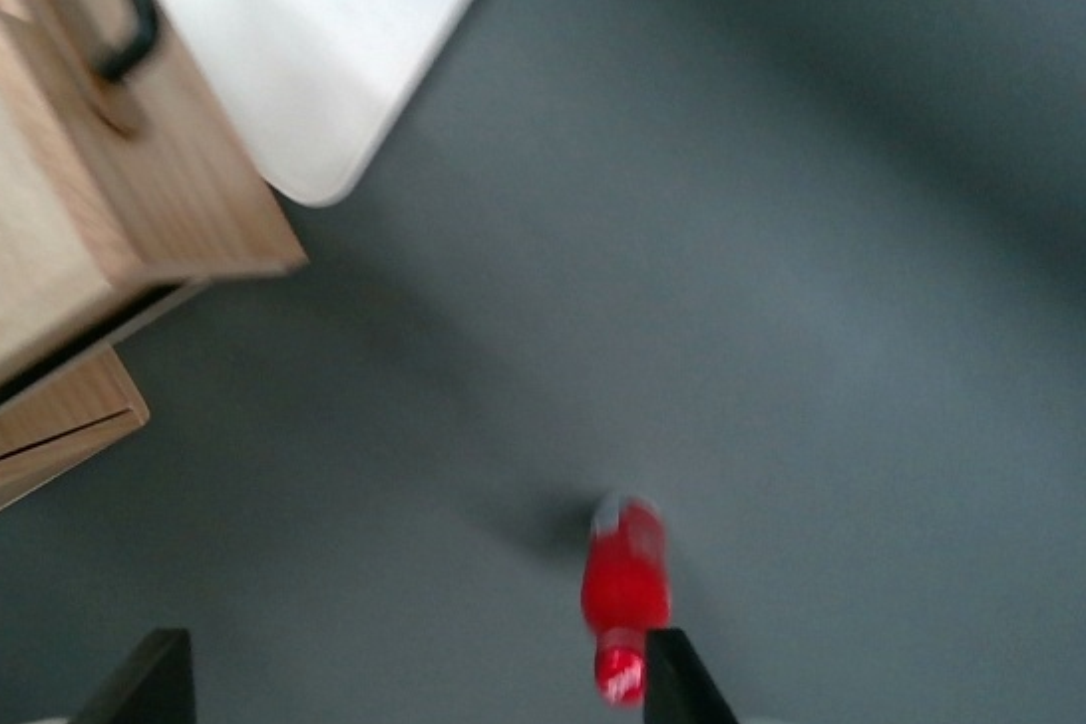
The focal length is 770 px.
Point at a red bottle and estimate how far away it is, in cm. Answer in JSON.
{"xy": [623, 583], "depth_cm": 43.3}
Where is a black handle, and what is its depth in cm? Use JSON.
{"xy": [116, 62], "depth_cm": 28.7}
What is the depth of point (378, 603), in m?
0.610
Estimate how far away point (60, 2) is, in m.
0.283
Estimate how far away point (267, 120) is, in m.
0.542
